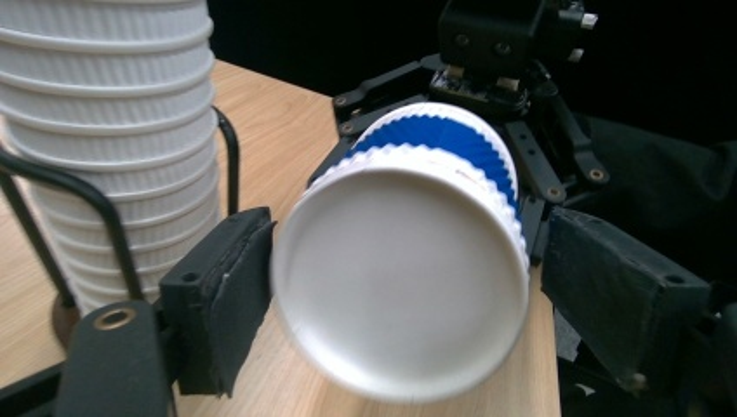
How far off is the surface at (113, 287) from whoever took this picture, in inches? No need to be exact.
~7in
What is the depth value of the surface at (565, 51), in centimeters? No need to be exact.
~16cm
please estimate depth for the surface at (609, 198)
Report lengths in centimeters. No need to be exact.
~28cm
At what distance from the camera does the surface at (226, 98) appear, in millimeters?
~497mm
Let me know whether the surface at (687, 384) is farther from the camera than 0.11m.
no
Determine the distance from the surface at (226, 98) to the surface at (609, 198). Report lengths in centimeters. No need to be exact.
~45cm
